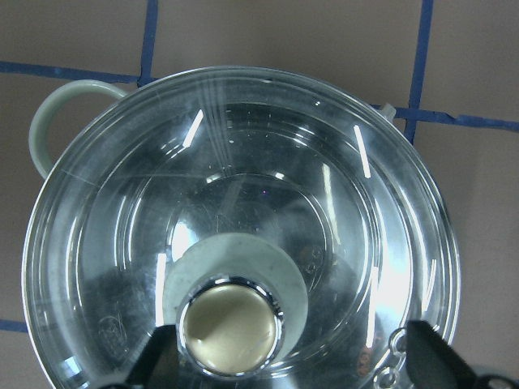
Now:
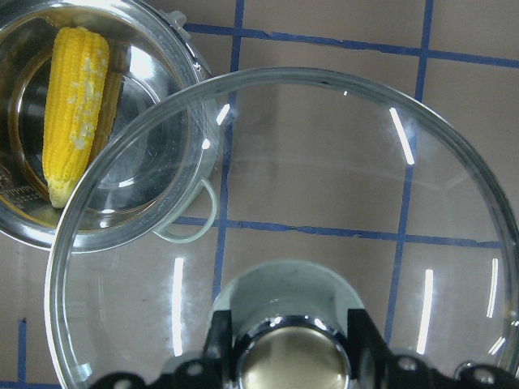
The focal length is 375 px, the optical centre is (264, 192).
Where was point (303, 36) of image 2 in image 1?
[502, 120]
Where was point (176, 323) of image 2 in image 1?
out of view
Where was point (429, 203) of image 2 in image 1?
out of view
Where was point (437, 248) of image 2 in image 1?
out of view
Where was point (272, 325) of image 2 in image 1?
moved
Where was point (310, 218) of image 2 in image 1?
[498, 366]
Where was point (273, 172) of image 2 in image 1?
hidden
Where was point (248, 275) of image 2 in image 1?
moved
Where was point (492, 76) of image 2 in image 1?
out of view
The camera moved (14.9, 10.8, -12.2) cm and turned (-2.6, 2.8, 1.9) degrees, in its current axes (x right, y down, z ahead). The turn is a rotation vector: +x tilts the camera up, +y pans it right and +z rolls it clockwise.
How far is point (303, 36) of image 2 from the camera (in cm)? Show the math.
Match in image 1: (502, 120)
Lens distortion: small
Corrected for the turn = (502, 120) rotated by (2.6, -2.8, -1.9) degrees = (477, 97)
Disparity in x = 477 - 303 = 174 px
Pixels from centre = 477 - 264 = 213 px
Depth = (focal length * move right - pixels from centre * move ahead) / disparity = (375 * 14.9 - 213 * (-12.2)) / 174 = (5587.5 - (-2598.6)) / 174 = 8186.1 / 174 = 47.0 cm
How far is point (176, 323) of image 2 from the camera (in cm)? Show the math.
Match in image 1: out of view, so can't triangulate
Depth by eye: about 44.9 cm
